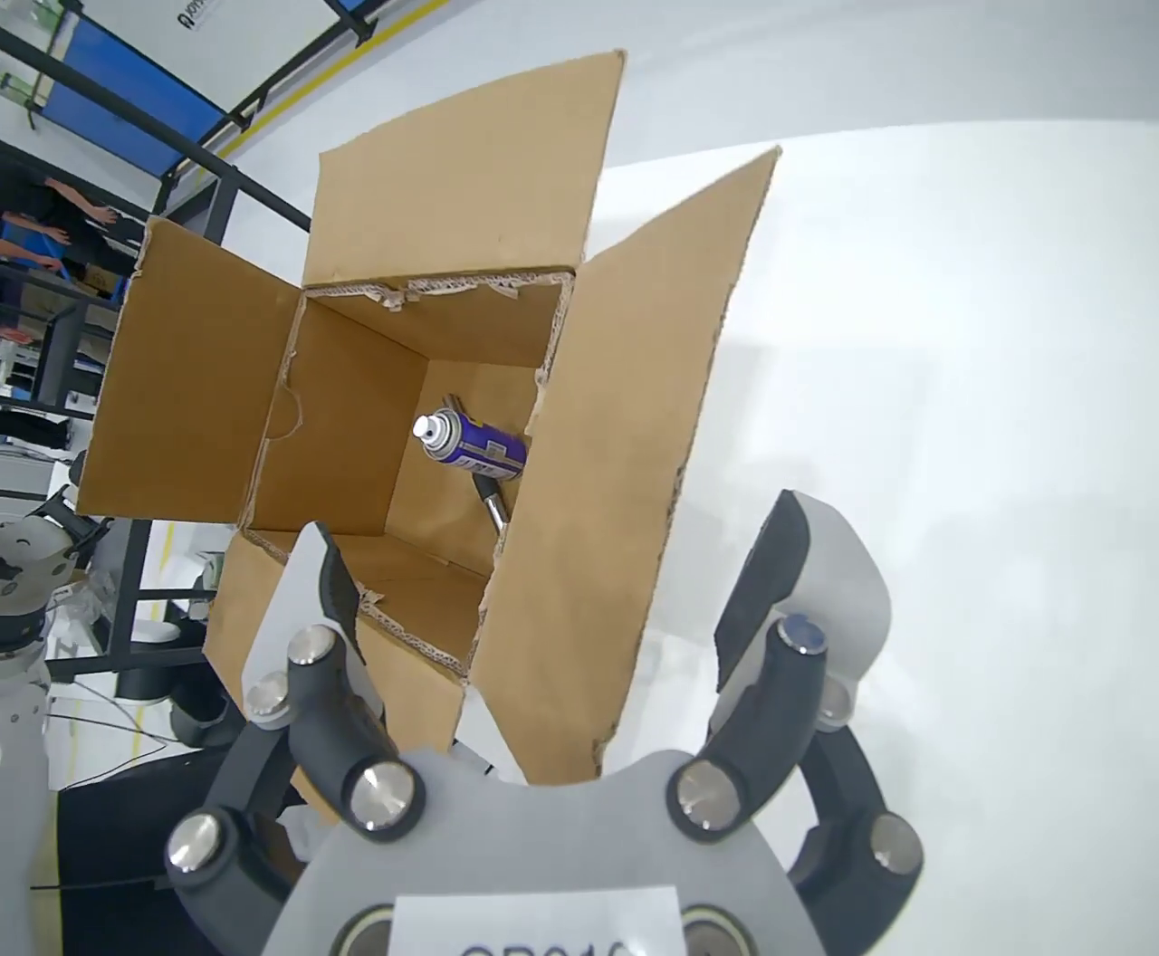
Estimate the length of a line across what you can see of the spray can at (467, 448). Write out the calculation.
True span ~ 4.1 cm
Edges: (459, 467), (479, 422)
Span in pixels = sqrt((479 - 459)**2 + (467 - 422)**2) = 49 px
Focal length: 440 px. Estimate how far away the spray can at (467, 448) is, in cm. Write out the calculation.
Distance from the camera = focal length * true span / span in pixels = 440 * 4.1 / 49 = 36.8 cm
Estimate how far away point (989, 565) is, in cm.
24.1
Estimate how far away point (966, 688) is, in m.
0.237
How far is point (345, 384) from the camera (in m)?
0.447
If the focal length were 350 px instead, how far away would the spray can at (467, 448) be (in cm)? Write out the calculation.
Distance from the camera = focal length * true span / span in pixels = 350 * 4.1 / 49 = 29.3 cm
